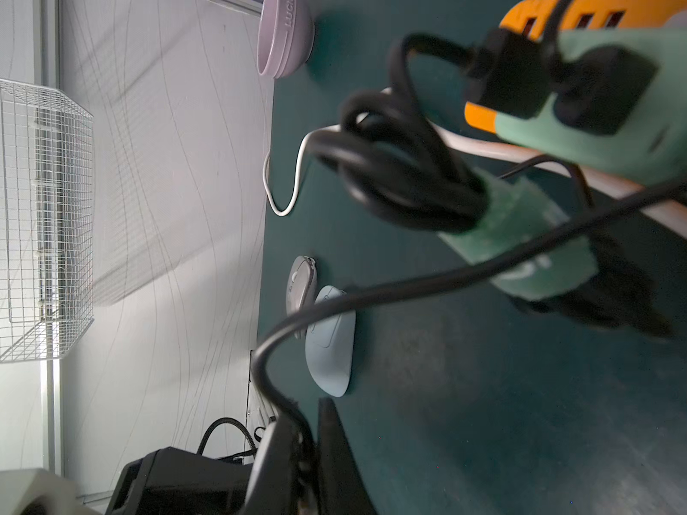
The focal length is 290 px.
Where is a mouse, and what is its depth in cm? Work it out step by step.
Location: (330, 335)
Endpoints: (305, 350), (351, 354)
Span in the image = sqrt((351 - 305)**2 + (354 - 350)**2) = 46 px
Actual span ~ 4.5 cm
Depth = focal length * actual span / span in the image = 290 * 4.5 / 46 = 28.4 cm
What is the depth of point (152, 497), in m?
0.142
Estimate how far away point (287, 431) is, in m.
0.080
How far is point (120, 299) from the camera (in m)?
0.601
